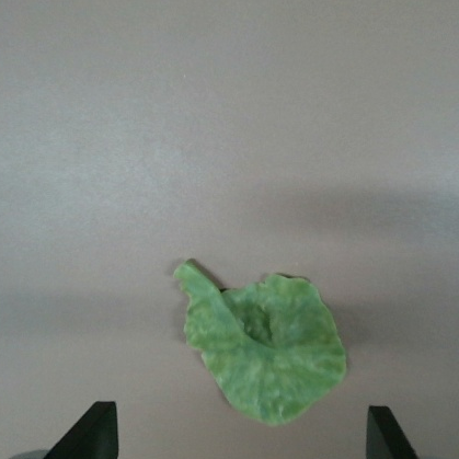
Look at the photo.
What distance is the lettuce at column 264, row 336 from the camera at in cm? Round it. Leave out the unit.
33
